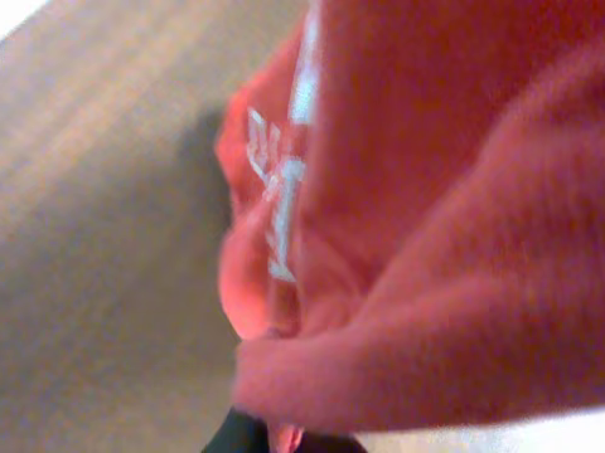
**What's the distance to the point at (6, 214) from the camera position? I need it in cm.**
Looks like 31.8 cm.

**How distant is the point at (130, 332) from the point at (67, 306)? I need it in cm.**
About 5.2 cm.

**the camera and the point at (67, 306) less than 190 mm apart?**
no

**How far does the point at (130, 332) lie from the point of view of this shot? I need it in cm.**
Looks like 30.2 cm.

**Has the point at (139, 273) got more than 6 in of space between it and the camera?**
yes

